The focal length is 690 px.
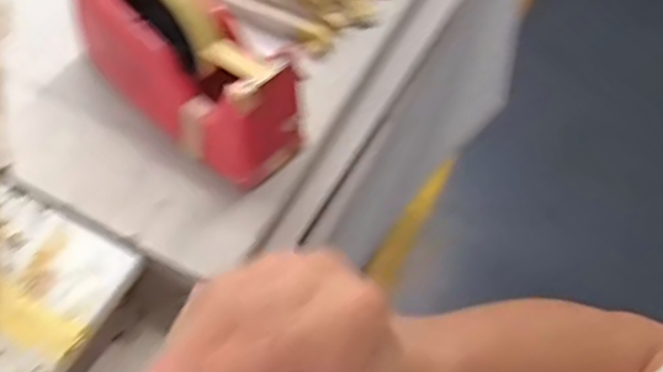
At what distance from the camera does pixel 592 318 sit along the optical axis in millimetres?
427

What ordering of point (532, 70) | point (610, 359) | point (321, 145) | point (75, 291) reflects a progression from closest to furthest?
point (610, 359) → point (75, 291) → point (321, 145) → point (532, 70)

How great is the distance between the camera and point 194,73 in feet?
1.596

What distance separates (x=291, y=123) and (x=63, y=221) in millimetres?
183

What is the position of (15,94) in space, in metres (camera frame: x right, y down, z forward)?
(-0.260, -0.077, 0.533)

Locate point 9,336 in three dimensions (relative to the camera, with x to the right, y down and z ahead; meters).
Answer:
(-0.215, 0.101, 0.426)

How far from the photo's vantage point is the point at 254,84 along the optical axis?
44.3 centimetres

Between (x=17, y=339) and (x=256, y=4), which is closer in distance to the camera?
(x=17, y=339)

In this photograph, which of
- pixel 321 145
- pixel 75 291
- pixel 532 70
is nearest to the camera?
pixel 75 291

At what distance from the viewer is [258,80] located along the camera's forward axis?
1.461ft

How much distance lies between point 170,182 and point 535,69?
4.286 feet

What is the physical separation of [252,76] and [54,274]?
195 millimetres

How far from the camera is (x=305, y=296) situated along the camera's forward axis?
26.5 cm

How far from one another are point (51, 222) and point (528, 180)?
5.168 ft

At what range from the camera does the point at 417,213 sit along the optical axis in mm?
1474

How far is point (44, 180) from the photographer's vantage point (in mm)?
499

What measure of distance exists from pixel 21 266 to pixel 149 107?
153 mm

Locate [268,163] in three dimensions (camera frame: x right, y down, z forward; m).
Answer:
(-0.048, -0.016, 0.504)

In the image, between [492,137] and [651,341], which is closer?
[651,341]

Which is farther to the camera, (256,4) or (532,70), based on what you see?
(532,70)

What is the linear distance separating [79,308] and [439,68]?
0.461m

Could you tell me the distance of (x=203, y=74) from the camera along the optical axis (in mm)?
484

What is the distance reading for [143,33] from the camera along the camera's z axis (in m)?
0.480
